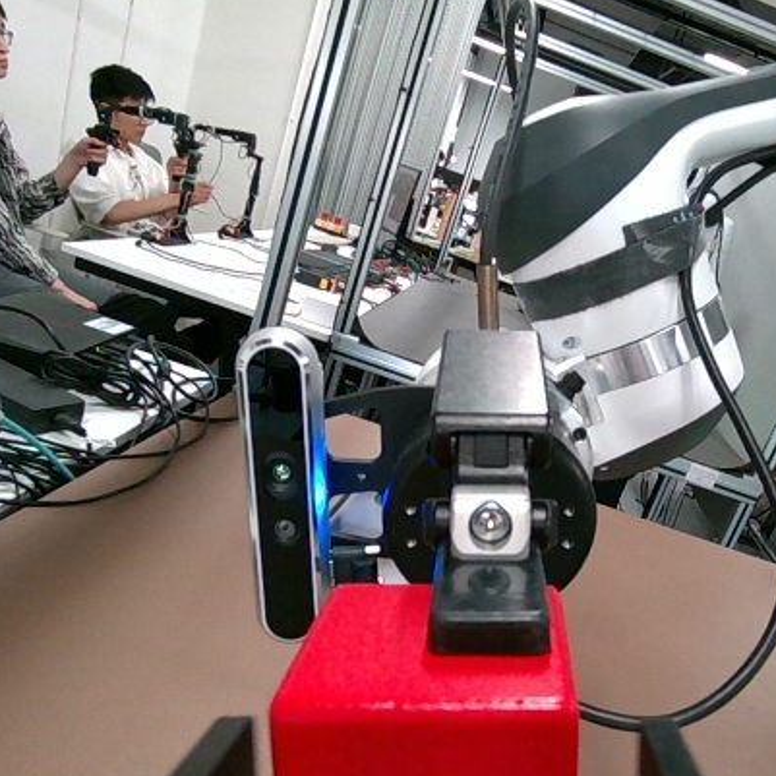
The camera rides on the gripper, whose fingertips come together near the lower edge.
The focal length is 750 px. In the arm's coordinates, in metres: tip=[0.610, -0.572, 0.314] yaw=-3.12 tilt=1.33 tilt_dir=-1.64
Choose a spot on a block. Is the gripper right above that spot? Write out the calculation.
Block: at (422, 761)
Going straight down, the gripper lands at: (448, 743)
Gap right in the image ≈ -0.010 m
Gap up in the image ≈ -0.036 m
Image right, in the arm's axes = (cos(yaw), sin(yaw)) = (cos(-3.12), sin(-3.12)) = (-1.000, -0.022)
Image up, in the arm's axes = (-sin(yaw), cos(yaw)) = (0.022, -1.000)
Move = gap right × image right + gap up × image up = -0.010 × (-1.000, -0.022) + (-0.036) × (0.022, -1.000) = (0.009, 0.036) m
New position = tip + move = (0.610, -0.572) + (0.009, 0.036) = (0.619, -0.536) m
Distance to move = √(0.009² + 0.036²) = 0.037 m
Lined up (within 0.02 m)? 0.037 ≥ 0.02, so no
